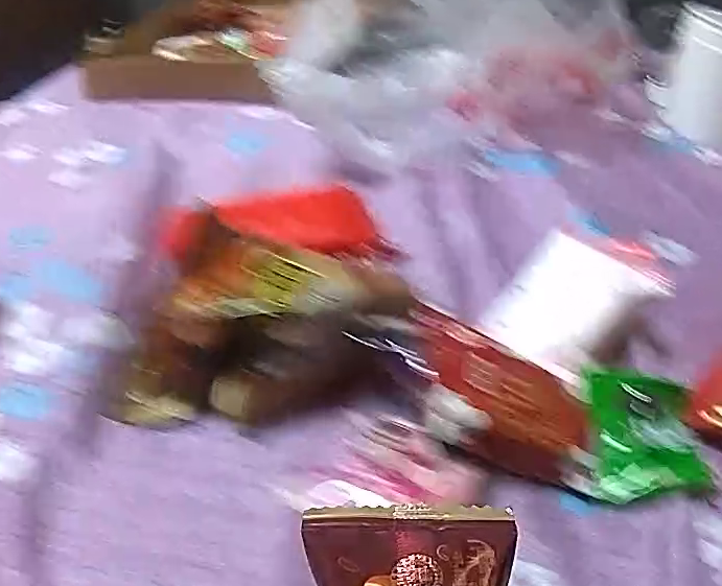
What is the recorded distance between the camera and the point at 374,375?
24.5 cm

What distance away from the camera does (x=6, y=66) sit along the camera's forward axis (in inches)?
54.06

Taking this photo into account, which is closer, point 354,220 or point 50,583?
point 50,583

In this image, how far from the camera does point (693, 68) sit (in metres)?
0.434

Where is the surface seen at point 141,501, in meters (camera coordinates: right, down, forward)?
(-0.075, 0.067, 0.200)

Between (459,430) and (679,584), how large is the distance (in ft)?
0.292

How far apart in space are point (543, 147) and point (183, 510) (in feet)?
1.047

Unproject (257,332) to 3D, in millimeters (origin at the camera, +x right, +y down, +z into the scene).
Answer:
(-35, 13, 215)

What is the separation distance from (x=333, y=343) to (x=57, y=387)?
0.119m

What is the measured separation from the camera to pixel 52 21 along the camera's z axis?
1.485m

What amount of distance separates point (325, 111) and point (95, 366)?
191mm

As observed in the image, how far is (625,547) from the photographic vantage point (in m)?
0.185

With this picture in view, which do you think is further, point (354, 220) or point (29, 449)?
point (354, 220)

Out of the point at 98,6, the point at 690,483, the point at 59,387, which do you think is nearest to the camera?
the point at 690,483

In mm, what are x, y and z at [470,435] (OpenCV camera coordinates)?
(34, 43, 192)

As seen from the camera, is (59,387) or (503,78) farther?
(503,78)

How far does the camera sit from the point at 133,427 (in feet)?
0.742

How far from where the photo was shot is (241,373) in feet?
0.720

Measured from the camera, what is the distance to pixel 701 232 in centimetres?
34.6

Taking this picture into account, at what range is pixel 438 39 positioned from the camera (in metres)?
0.434

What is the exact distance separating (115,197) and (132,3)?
1.467 m

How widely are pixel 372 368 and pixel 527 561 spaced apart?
0.316 feet

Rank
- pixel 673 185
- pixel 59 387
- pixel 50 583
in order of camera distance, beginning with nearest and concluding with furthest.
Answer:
pixel 50 583 < pixel 59 387 < pixel 673 185
